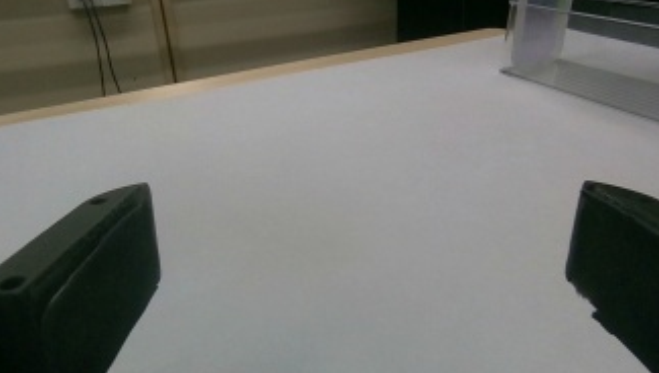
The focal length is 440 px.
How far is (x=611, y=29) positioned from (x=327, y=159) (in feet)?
0.879

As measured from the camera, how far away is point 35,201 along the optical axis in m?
0.261

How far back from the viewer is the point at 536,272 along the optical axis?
8.57 inches

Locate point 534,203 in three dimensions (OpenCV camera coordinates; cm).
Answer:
(12.3, 1.0, 26.7)

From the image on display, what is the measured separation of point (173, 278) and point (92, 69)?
132.2cm

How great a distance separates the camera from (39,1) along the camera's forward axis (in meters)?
1.143

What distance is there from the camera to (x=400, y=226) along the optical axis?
0.811 ft

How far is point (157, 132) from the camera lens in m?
0.340

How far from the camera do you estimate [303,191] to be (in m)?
0.276

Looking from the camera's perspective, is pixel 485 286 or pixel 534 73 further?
pixel 534 73

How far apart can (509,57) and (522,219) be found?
26.4 cm

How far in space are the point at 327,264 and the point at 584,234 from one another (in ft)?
0.480

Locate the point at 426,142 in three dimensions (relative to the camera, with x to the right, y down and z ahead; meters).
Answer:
(0.073, -0.033, 0.332)

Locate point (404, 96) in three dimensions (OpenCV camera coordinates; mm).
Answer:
(70, -84, 409)

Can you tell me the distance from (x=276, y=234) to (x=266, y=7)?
4.850 ft

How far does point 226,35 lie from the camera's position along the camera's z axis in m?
1.508

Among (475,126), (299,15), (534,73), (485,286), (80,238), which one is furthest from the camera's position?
(299,15)

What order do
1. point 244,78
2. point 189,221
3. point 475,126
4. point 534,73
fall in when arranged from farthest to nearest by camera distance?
point 244,78
point 534,73
point 475,126
point 189,221

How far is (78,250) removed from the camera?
0.216ft

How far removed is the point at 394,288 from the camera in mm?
208

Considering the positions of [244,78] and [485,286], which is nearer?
[485,286]

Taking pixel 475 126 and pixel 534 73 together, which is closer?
pixel 475 126

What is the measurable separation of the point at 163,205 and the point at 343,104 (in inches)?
7.59
